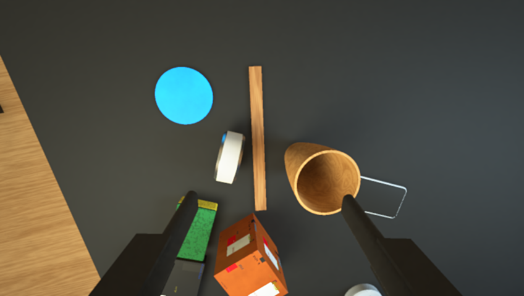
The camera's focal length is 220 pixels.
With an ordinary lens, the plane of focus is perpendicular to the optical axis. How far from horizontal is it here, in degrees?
approximately 13 degrees

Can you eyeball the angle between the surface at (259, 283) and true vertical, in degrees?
approximately 90 degrees

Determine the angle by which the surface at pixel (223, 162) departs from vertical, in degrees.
approximately 88 degrees

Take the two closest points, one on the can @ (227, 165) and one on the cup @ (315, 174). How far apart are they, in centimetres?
approximately 7 cm

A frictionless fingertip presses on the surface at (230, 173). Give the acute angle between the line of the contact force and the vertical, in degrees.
approximately 21 degrees

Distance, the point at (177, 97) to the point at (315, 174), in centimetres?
approximately 28 cm

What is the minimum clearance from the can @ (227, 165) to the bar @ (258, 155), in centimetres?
approximately 2 cm

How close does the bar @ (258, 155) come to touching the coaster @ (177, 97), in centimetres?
approximately 7 cm

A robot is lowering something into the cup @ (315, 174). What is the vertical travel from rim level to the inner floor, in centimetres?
approximately 14 cm

